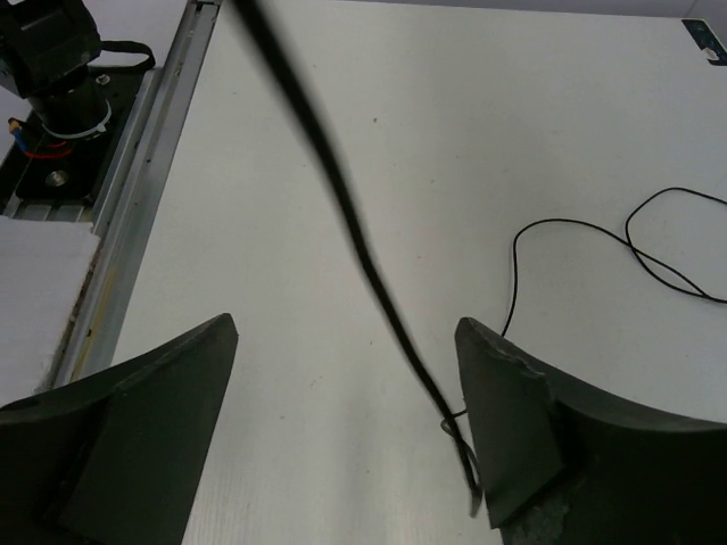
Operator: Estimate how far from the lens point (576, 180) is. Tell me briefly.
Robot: Looking through the camera, point (576, 180) is about 18.5 inches away.
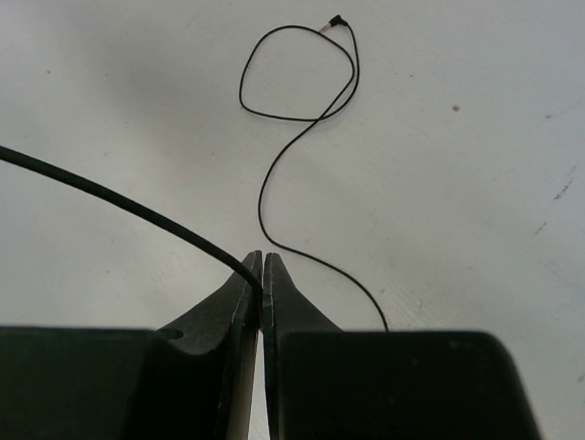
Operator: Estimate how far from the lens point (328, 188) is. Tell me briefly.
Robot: Looking through the camera, point (328, 188) is about 14.3 inches away.
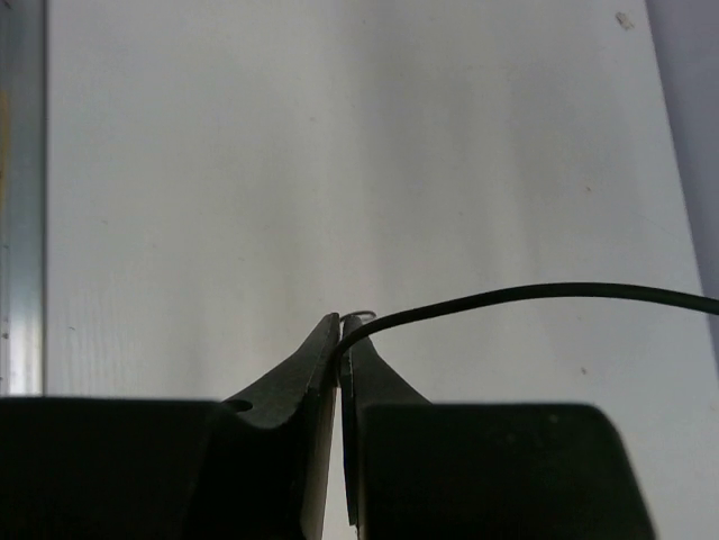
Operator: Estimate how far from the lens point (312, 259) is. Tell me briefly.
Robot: Looking through the camera, point (312, 259) is about 14.9 inches away.
